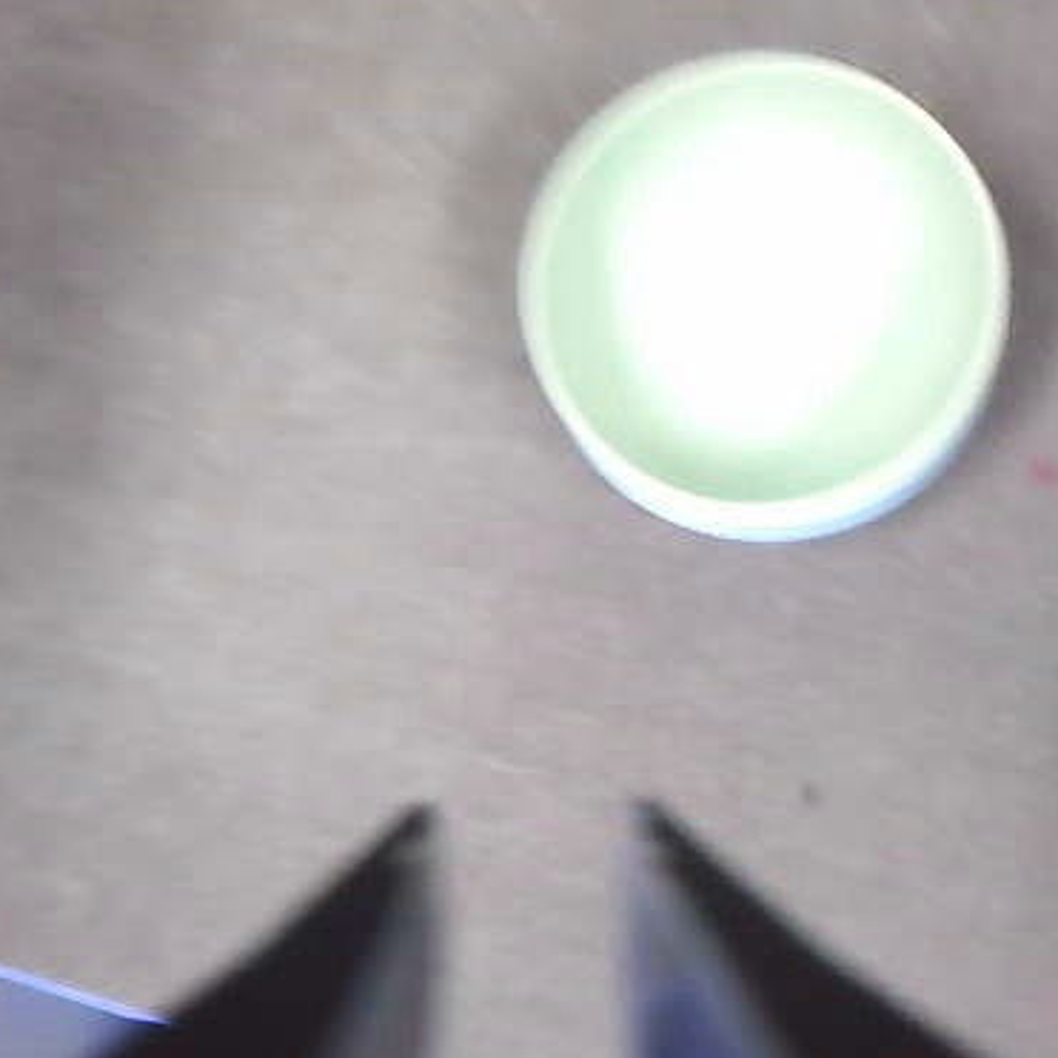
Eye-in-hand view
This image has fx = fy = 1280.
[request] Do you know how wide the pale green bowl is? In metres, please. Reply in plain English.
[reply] The breadth of the pale green bowl is about 0.137 m.
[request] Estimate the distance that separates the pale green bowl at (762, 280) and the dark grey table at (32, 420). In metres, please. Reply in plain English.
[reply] The vector from the pale green bowl to the dark grey table has a length of 0.285 m.
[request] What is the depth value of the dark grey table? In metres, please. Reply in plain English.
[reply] Measured from the camera, the dark grey table is 0.504 m away.
